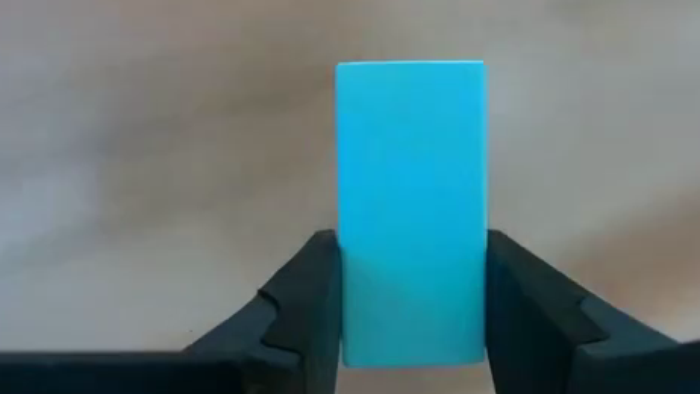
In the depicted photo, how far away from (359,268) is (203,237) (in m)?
0.058

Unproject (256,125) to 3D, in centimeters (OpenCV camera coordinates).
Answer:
(-2.4, -1.9, 12.8)

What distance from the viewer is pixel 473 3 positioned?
12.9cm

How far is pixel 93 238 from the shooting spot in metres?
0.129

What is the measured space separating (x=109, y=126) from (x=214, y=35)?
35 millimetres

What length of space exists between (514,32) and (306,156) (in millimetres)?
67

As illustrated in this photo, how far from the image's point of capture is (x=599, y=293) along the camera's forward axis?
0.154 metres

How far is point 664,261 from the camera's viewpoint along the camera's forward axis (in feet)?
0.507

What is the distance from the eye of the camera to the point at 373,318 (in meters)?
0.092

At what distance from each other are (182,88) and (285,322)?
7.9 centimetres

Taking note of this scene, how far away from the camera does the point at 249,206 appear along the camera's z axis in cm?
13.3

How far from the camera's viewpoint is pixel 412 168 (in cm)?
9.1

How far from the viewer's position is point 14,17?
11.6cm

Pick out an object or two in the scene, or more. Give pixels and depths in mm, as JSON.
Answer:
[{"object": "teal block", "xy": [411, 205], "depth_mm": 91}]

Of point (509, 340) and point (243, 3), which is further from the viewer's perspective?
point (243, 3)

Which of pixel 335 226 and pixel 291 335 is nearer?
pixel 291 335

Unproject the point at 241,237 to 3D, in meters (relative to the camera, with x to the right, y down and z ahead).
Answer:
(-0.029, 0.011, 0.134)

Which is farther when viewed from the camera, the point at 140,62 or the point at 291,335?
the point at 140,62
